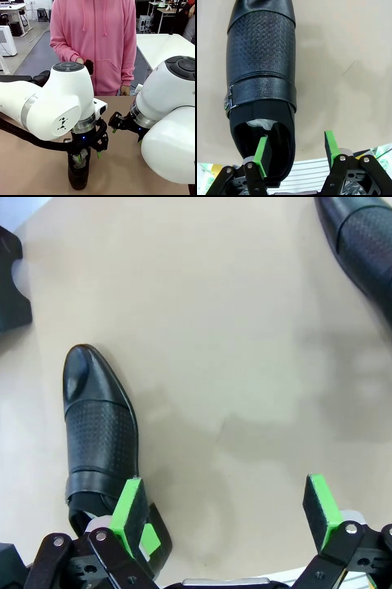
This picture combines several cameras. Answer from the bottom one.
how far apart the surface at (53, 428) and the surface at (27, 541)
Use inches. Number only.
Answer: 9.8
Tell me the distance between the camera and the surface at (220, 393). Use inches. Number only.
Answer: 11.7
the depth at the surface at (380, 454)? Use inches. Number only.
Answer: 9.7
